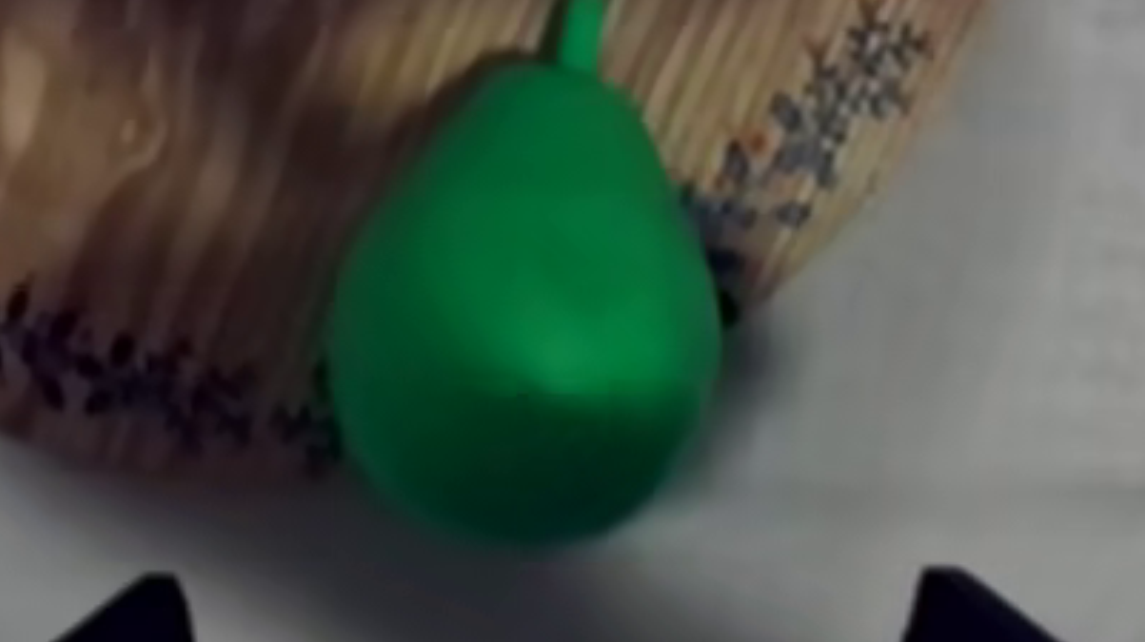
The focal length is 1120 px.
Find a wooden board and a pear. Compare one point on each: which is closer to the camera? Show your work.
Wooden board: pixel (32, 87), depth ≈ 19.1 cm
Pear: pixel (521, 323), depth ≈ 14.7 cm
Depths: 14.7 < 19.1
Closer to the camera: pear
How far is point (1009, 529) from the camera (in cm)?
24.5
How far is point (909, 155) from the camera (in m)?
0.215
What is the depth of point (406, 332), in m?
0.150
